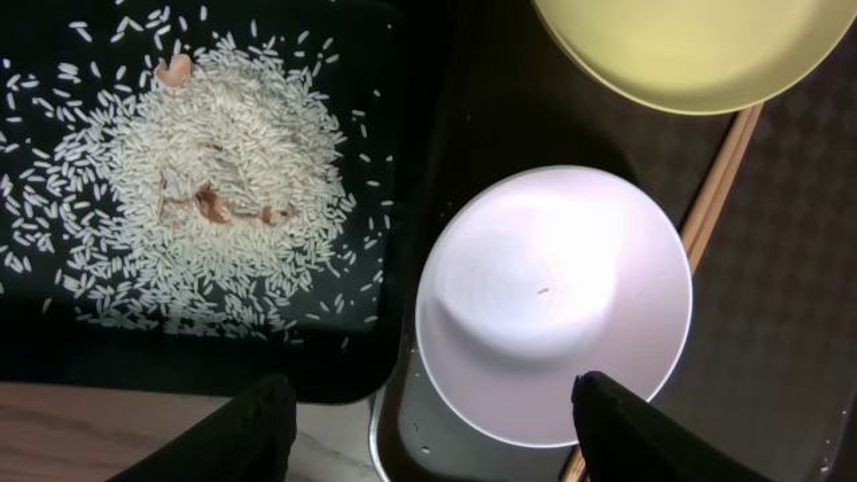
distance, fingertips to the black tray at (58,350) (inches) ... 7.3
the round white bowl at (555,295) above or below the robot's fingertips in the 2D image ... above
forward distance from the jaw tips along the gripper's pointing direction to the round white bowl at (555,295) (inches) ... 4.7
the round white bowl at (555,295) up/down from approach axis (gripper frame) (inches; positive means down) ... 2.0
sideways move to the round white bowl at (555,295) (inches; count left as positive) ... -2.5
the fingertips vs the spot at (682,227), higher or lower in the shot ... lower
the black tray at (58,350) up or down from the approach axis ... down
